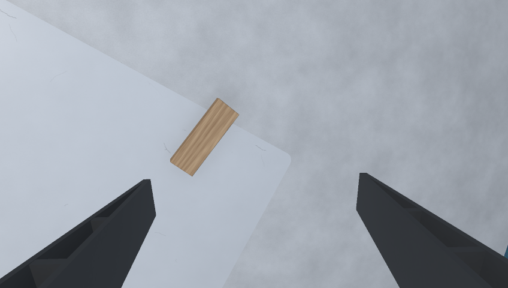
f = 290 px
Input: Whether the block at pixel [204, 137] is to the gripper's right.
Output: no
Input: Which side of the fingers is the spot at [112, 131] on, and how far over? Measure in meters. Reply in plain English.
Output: The TCP must translate sideways to align with the spot at [112, 131], by 0.138 meters to the left.
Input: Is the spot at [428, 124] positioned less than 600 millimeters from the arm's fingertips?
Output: yes
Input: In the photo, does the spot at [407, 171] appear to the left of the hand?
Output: no
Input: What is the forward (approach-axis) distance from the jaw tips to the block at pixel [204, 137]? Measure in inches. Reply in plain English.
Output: Looking down the gripper's axis, the fingertips are behind the block at pixel [204, 137] by 7.1 inches.
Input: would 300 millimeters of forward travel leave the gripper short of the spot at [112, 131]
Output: no
